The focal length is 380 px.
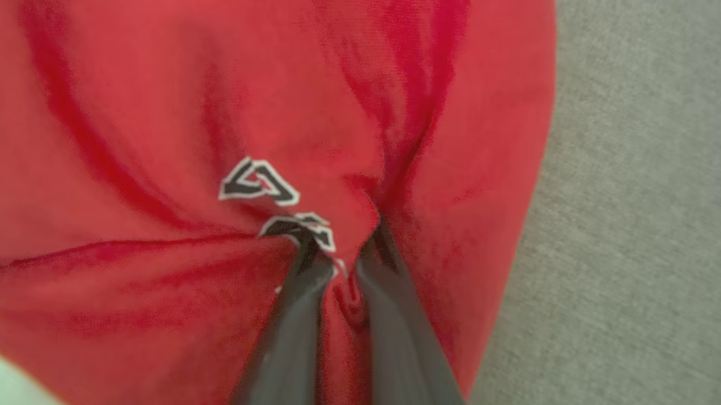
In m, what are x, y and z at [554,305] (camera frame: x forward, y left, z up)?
(0.106, -0.054, -0.029)

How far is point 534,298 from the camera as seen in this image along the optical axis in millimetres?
105

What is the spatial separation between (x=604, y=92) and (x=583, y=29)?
2.1 centimetres

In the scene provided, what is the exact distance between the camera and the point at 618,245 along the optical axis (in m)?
0.111

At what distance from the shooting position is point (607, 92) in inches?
4.62

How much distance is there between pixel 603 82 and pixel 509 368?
0.090 metres

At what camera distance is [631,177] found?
0.114 meters

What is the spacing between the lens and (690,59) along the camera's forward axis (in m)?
0.125

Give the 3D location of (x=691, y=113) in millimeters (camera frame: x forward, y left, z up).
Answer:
(121, -106, 29)

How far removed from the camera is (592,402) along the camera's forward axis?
0.104 metres

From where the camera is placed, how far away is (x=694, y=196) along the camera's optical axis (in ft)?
0.383

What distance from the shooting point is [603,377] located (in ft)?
0.346

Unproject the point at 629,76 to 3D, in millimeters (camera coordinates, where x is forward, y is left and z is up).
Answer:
(120, -84, 40)

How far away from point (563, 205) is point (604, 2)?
0.070 metres

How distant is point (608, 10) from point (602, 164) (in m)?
0.053

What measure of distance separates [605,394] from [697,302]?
0.040 metres

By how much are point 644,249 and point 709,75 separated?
0.066 metres

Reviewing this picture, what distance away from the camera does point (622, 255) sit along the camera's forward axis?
0.362 feet
